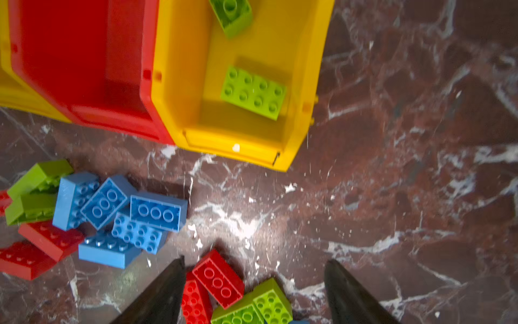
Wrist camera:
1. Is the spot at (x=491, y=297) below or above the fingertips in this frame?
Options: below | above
below
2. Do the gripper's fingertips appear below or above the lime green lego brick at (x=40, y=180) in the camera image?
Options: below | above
below
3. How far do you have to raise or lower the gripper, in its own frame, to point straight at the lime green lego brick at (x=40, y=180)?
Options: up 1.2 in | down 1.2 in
down 1.2 in
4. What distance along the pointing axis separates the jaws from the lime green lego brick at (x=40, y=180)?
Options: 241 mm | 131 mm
131 mm
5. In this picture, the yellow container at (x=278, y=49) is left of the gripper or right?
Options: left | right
right
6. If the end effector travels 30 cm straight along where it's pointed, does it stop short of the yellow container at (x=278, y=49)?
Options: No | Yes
No
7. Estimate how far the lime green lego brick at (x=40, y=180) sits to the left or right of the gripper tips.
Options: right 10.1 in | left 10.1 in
left 10.1 in
